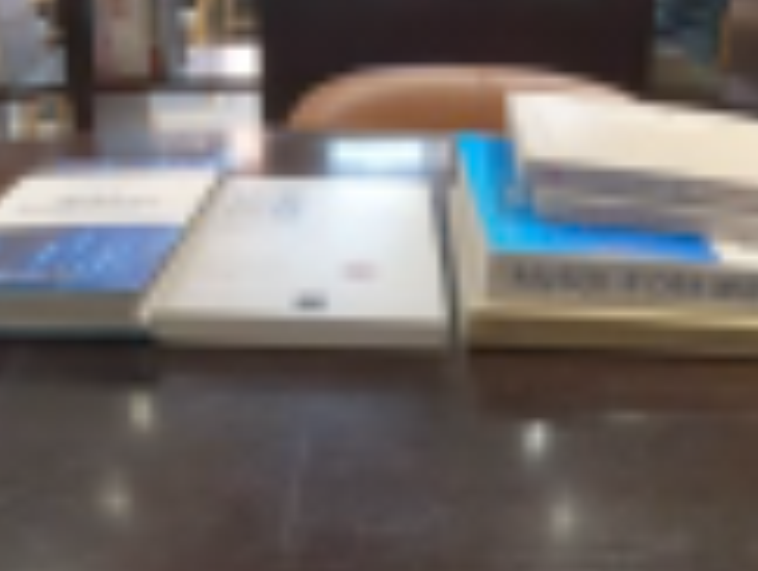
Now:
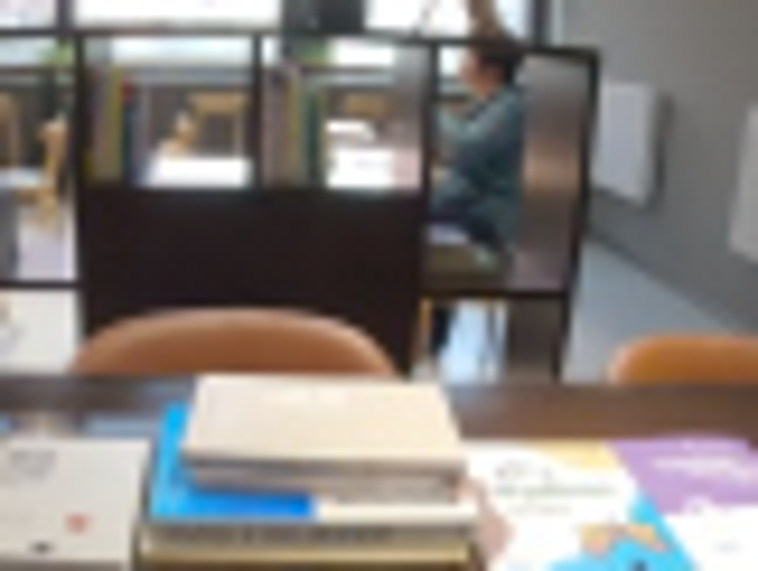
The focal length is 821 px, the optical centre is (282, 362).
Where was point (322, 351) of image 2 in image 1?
hidden
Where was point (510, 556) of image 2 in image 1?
out of view
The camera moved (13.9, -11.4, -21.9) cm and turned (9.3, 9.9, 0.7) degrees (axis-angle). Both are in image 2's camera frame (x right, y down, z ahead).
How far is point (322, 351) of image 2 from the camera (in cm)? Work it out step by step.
In image 1: hidden, so can't triangulate
Estimated depth ≈ 110.5 cm
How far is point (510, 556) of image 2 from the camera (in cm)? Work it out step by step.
In image 1: out of view, so can't triangulate
Estimated depth ≈ 67.2 cm
